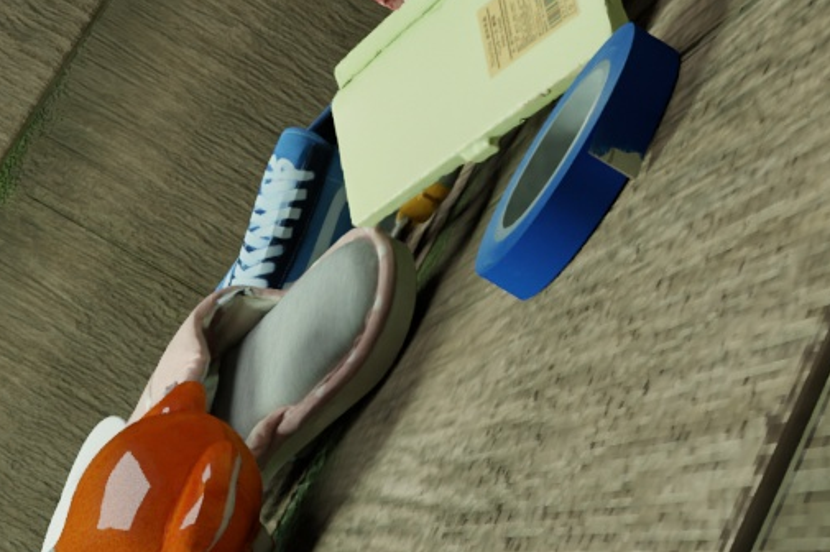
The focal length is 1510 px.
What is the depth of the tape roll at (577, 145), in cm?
48.8
